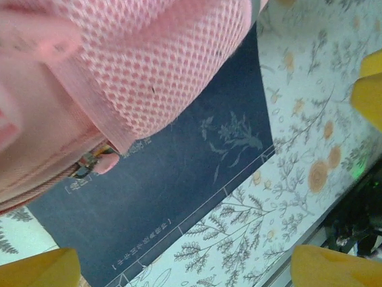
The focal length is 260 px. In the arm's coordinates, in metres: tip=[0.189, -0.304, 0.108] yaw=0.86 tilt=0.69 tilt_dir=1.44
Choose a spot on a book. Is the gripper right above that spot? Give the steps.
Book: at (164, 189)
Spot straight below the gripper: (106, 207)
Gap right in the picture: about 0.040 m
Gap up in the picture: about 0.007 m
Picture right, in the arm's axes = (cos(yaw), sin(yaw)) = (cos(0.86), sin(0.86)) = (0.652, 0.758)
Picture up, in the arm's axes = (-sin(yaw), cos(yaw)) = (-0.758, 0.652)
Move = gap right * picture right + gap up * picture up = 0.040 * (0.652, 0.758) + 0.007 * (-0.758, 0.652) = (0.021, 0.035) m
Goal = tip + move = (0.189, -0.304) + (0.021, 0.035) = (0.210, -0.269) m
Length of the move = sqrt(0.021^2 + 0.035^2) = 0.041 m
Lined up (within 0.02 m)? 0.041 >= 0.02, so no
